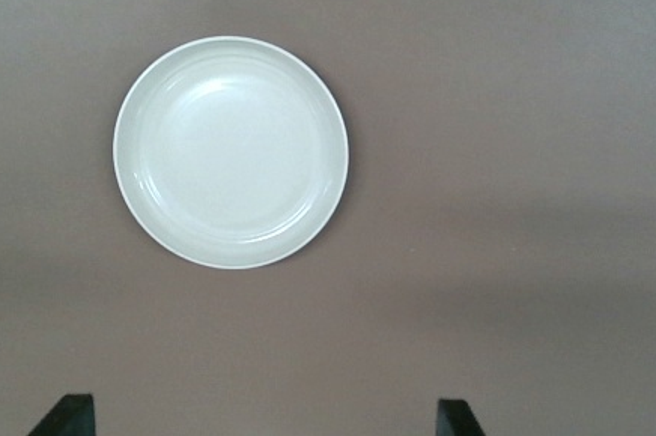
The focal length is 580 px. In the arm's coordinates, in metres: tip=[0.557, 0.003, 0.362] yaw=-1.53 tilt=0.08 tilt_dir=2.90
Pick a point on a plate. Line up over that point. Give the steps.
Plate: at (230, 148)
Spot straight below the gripper: (301, 191)
Gap right in the image ≈ -0.061 m
Gap up in the image ≈ 0.039 m
Image right, in the arm's axes = (cos(yaw), sin(yaw)) = (cos(-1.53), sin(-1.53)) = (0.041, -0.999)
Image up, in the arm's axes = (-sin(yaw), cos(yaw)) = (0.999, 0.041)
Move = gap right * image right + gap up * image up = -0.061 * (0.041, -0.999) + 0.039 * (0.999, 0.041) = (0.036, 0.063) m
Target = tip + move = (0.557, 0.003) + (0.036, 0.063) = (0.593, 0.066) m
Distance to move = sqrt(0.036^2 + 0.063^2) = 0.073 m
Lined up already (within 0.02 m)? 0.073 >= 0.02, so no
